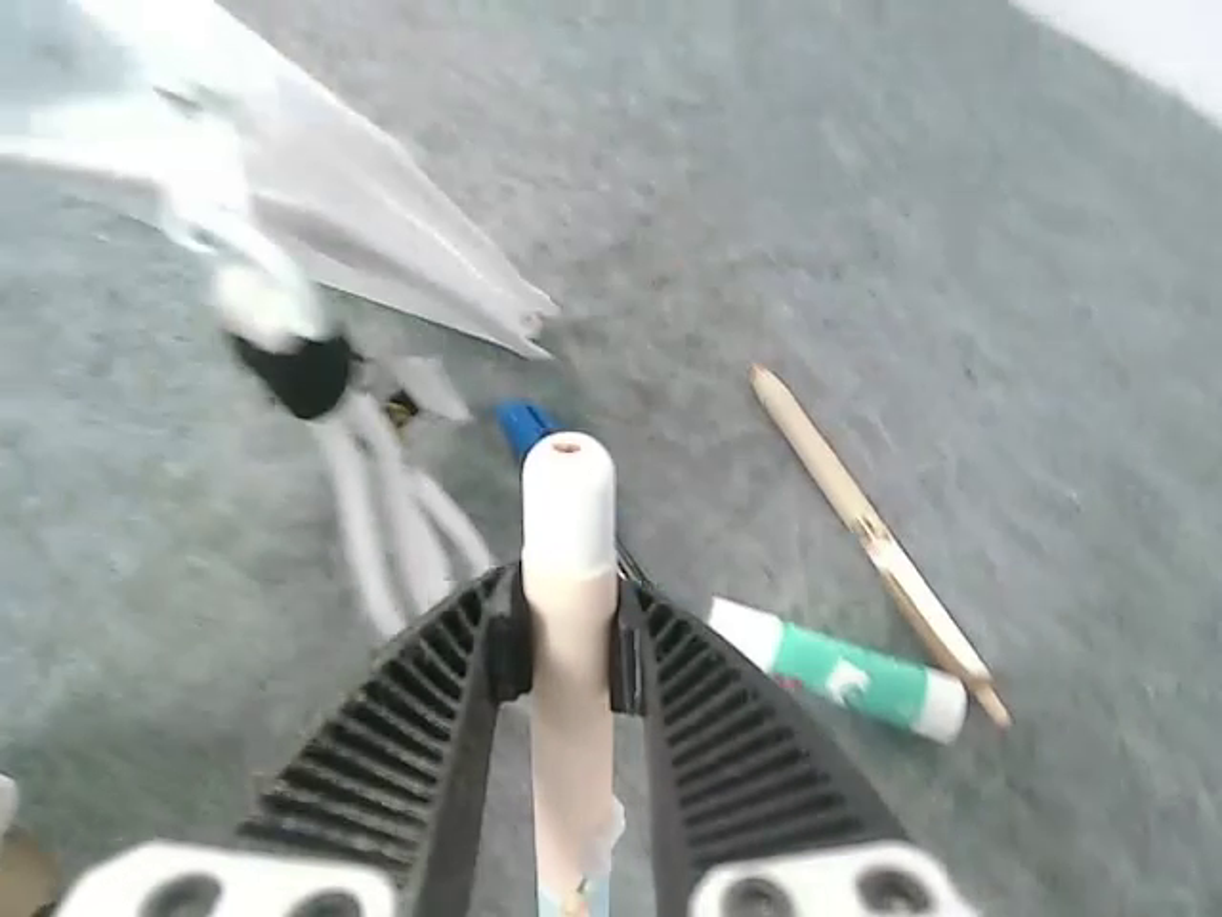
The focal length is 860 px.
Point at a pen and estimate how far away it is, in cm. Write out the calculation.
Position in the image: (905, 583)
Edge pixels: (752, 368), (1006, 727)
Size in pixels = √((1006 − 752)² + (727 − 368)²) = 440 px
Actual size ≈ 14.9 cm
Depth = focal length × actual size ÷ size in pixels = 860 × 14.9 ÷ 440 = 29.1 cm
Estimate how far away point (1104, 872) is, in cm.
26.4
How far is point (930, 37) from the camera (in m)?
0.402
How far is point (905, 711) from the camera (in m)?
0.278
